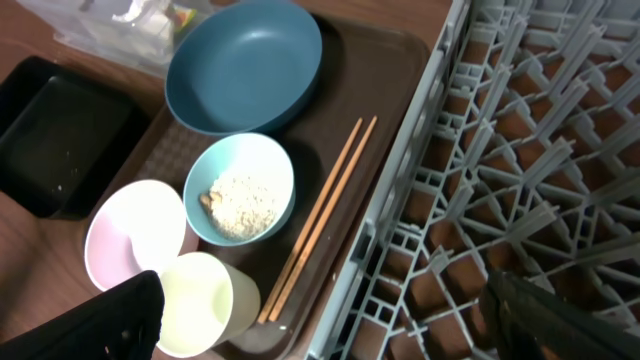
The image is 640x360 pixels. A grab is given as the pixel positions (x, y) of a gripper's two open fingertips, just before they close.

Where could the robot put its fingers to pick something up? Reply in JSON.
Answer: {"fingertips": [[546, 93], [588, 113]]}

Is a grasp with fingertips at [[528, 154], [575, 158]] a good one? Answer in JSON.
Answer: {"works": true}

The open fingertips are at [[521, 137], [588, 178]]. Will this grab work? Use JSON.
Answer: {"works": true}

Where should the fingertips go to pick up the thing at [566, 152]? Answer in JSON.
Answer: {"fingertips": [[520, 140], [586, 178]]}

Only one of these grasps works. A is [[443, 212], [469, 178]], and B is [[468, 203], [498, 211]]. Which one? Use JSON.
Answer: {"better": "A", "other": "finger_hits_object"}

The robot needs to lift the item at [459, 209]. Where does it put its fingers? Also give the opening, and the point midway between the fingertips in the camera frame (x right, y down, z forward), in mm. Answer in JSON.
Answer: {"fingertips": [[437, 173], [485, 224]], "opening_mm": 54, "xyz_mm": [115, 15, 259]}

